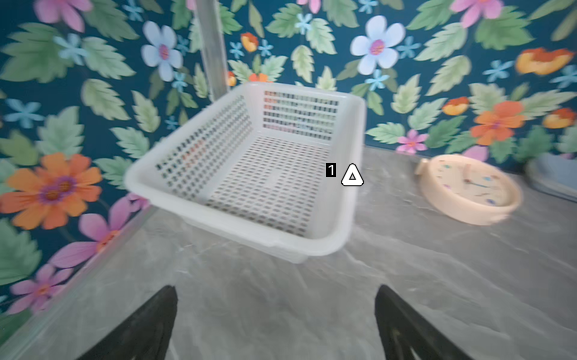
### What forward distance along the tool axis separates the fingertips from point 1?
156 mm

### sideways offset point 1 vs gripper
right 92 mm

